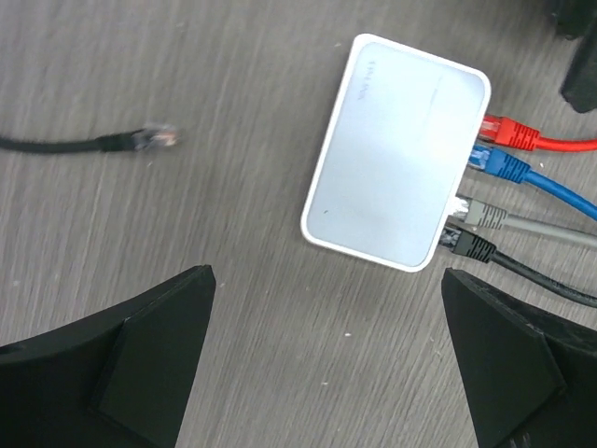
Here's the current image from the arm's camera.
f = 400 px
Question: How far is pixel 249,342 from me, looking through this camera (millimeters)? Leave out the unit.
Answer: 242

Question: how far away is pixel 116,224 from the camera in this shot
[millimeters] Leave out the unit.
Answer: 236

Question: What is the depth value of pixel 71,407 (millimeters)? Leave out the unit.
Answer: 73

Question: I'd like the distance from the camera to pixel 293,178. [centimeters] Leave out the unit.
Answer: 22.2

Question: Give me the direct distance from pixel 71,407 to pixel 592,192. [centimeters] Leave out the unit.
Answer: 24.9

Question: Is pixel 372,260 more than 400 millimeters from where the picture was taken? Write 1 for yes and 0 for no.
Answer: 0

